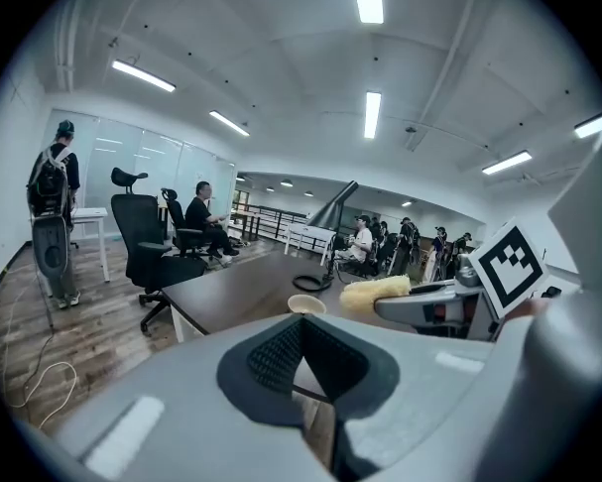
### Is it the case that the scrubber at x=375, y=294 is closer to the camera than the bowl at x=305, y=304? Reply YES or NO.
YES

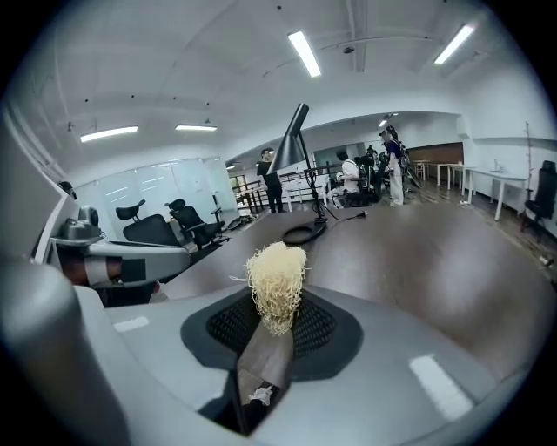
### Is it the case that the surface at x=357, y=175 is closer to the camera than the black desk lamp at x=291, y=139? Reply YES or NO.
NO

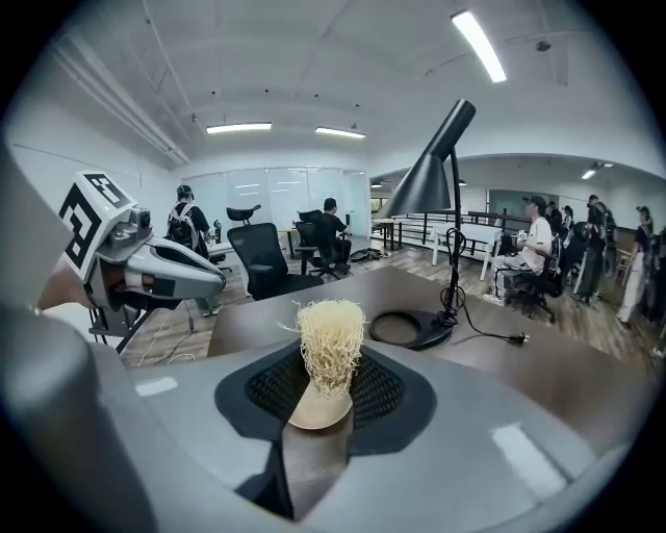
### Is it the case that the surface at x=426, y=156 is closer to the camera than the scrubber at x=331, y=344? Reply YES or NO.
NO

